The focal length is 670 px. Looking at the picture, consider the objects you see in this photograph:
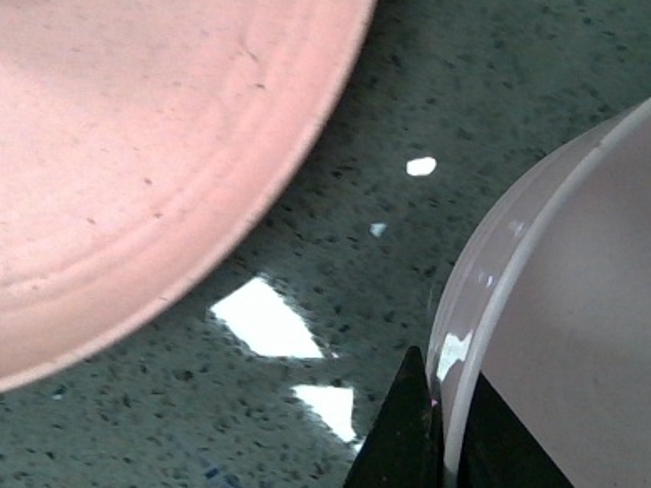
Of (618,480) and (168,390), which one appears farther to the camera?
(168,390)

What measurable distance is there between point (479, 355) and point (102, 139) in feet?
0.352

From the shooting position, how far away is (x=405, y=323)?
0.150 metres

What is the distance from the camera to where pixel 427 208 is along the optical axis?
15.3cm

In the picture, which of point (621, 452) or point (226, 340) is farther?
point (226, 340)

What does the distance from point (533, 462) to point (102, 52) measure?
0.423ft

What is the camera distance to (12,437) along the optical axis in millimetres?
164

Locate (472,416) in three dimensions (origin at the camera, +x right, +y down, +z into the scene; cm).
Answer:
(1.8, 2.1, 8.2)

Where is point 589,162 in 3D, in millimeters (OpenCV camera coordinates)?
(34, -11, 84)

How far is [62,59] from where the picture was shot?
0.155 meters

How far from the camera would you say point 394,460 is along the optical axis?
0.075 metres

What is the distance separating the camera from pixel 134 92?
153mm

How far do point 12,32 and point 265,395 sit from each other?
10.3 cm

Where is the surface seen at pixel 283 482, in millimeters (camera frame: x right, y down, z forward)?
(-9, 55, 156)

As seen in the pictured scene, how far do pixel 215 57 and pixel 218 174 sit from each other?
0.027 meters

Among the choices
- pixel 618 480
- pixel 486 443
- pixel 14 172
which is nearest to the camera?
pixel 486 443

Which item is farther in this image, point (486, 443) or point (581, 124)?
point (581, 124)

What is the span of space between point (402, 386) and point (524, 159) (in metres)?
0.079

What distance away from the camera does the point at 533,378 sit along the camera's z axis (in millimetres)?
136

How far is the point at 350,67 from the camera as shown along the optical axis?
13.4 centimetres

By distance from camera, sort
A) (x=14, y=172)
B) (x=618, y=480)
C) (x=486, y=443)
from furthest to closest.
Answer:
(x=14, y=172), (x=618, y=480), (x=486, y=443)

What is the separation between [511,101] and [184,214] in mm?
78

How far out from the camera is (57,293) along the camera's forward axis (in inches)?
5.93
